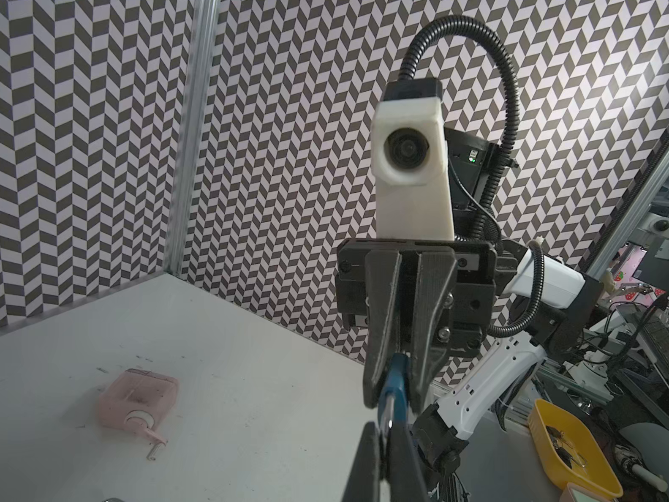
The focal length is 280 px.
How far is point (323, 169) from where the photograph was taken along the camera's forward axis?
718 millimetres

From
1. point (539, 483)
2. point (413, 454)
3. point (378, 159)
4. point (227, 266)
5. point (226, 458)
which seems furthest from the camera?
point (227, 266)

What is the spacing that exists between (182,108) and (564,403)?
1438 millimetres

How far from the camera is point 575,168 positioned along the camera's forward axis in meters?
0.56

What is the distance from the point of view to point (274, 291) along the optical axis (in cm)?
83.8

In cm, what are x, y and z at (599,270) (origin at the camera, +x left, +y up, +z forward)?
(-59.2, -3.5, 55.1)

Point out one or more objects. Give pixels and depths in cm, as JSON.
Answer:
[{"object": "blue lock", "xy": [396, 383], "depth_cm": 10.3}]

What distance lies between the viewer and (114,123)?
626 mm

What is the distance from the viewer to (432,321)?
0.12 metres

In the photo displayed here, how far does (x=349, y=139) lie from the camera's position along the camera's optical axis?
68.5 cm

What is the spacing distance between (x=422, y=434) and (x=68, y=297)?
73.8 centimetres

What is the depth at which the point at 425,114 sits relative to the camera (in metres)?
0.12

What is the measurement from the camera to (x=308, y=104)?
2.275ft

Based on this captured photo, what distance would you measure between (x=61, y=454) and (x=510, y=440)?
0.85 metres

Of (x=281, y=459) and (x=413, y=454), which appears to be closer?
(x=413, y=454)

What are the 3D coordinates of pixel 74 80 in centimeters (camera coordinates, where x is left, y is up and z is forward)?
(40.4, 24.8, 55.3)

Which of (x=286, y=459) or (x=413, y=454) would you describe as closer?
(x=413, y=454)

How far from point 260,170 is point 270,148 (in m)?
0.06
